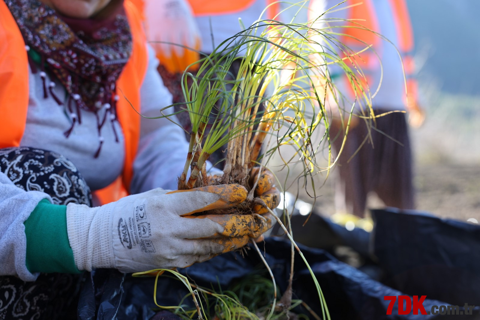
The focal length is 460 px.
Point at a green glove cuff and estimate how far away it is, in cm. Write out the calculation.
Position in the image: (48, 240)
Edge pixels: (43, 199), (53, 272)
Span in the image = √((53 − 43)² + (272 − 199)²) = 74 px
Physical span ≈ 7.4 cm
Depth = focal length × physical span / span in the image = 460 × 7.4 / 74 = 46.0 cm
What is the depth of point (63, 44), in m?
0.56
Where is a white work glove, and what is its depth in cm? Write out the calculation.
Position in the image: (160, 229)
Edge pixels: (69, 239), (270, 216)
Span in the image = √((270 − 69)² + (239 − 216)²) = 202 px
Physical span ≈ 20.6 cm
Depth = focal length × physical span / span in the image = 460 × 20.6 / 202 = 46.9 cm
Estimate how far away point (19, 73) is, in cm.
52.0
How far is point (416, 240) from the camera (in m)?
0.73
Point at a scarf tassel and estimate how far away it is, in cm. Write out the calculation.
Position in the image: (78, 106)
Edge pixels: (76, 93), (80, 124)
Span in the image = √((80 − 76)² + (124 − 93)²) = 31 px
Physical span ≈ 3.9 cm
Depth = focal length × physical span / span in the image = 460 × 3.9 / 31 = 57.9 cm
